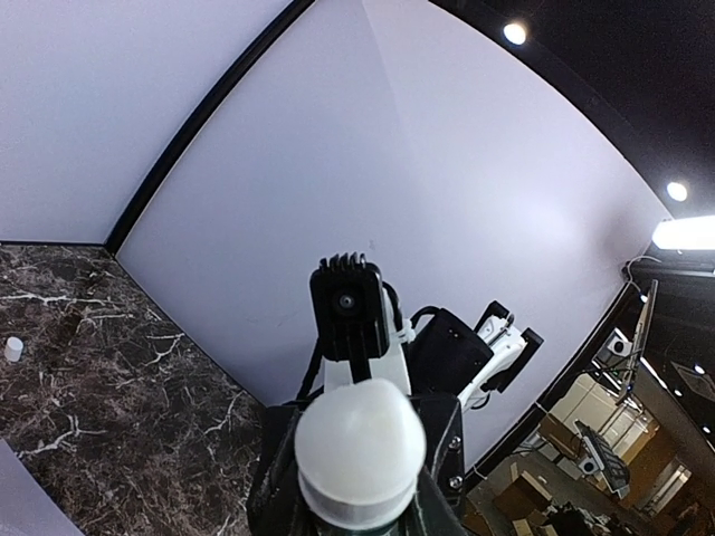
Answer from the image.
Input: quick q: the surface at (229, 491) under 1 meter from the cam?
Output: Yes.
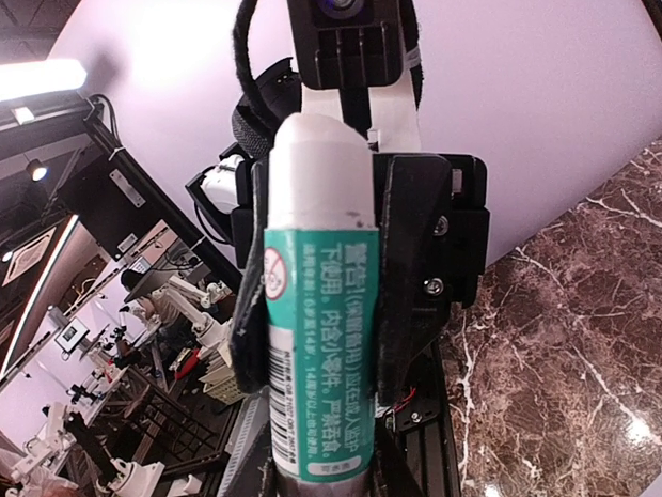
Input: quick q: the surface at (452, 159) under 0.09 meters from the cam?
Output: No.
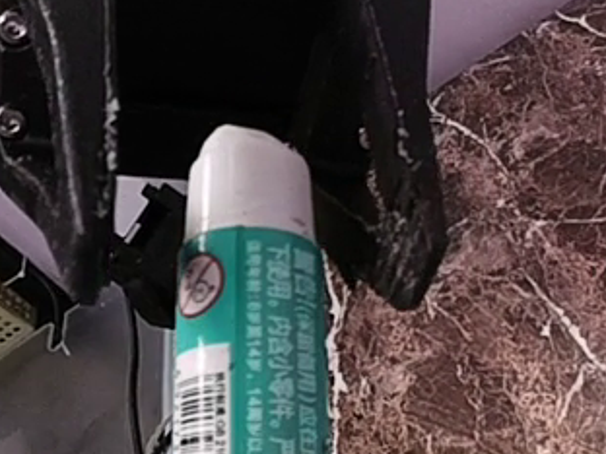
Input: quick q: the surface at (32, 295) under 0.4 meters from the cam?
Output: No.
